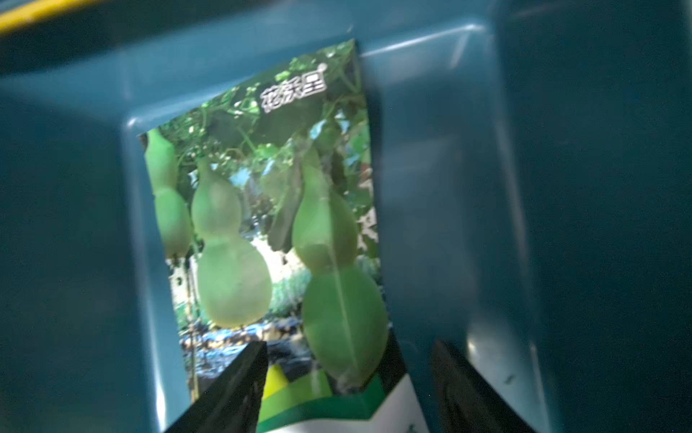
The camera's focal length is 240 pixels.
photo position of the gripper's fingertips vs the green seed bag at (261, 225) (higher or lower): lower
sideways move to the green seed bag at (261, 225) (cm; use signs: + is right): -3.7
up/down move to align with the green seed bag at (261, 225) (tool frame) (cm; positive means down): -3.8
